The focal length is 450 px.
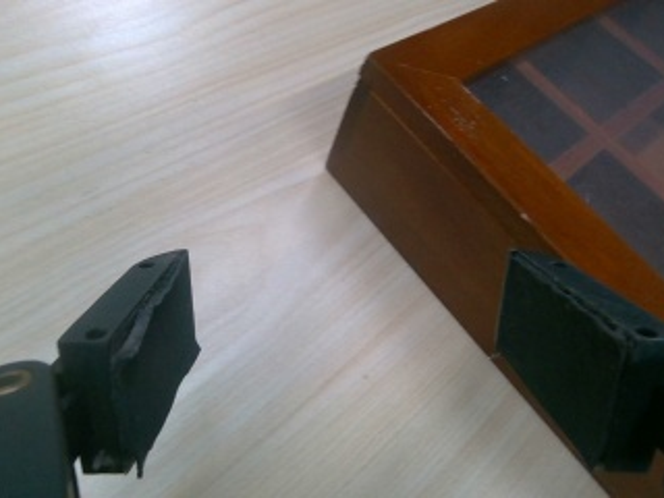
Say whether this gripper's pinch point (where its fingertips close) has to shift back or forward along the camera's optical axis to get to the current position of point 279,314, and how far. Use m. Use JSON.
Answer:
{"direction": "forward", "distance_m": 0.052}

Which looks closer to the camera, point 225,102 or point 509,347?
point 509,347

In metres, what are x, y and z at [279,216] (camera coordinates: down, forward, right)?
(-0.013, 0.185, -0.022)

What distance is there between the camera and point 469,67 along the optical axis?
172mm

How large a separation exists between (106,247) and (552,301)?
14.5 centimetres

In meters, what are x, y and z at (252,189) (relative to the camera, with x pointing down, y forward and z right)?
(-0.025, 0.187, -0.034)

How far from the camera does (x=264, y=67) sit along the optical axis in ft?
0.722

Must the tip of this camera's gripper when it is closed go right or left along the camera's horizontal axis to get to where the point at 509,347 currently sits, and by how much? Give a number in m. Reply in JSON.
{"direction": "right", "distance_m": 0.034}

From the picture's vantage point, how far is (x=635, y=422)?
0.224ft

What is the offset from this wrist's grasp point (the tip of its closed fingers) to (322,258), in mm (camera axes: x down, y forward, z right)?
(-4, 67, -6)

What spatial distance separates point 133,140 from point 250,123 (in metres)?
0.051

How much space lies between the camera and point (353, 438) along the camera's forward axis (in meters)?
0.153

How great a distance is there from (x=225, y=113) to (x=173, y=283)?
138 mm

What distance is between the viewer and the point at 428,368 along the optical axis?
17.2cm

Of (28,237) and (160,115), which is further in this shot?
(160,115)

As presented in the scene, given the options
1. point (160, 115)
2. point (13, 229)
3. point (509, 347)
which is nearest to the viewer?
point (509, 347)

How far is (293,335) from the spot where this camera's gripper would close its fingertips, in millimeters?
58

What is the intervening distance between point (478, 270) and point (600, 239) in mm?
39

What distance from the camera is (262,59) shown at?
222mm

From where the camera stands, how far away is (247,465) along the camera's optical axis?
141mm

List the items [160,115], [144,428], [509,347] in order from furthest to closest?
1. [160,115]
2. [509,347]
3. [144,428]

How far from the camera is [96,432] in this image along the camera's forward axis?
64 mm

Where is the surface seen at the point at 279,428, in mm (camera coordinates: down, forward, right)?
(60, 149, -18)

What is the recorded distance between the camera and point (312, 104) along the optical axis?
21.7 centimetres

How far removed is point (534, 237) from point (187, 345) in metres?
0.101

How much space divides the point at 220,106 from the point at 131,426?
0.165 meters

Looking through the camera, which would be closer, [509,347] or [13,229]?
[509,347]
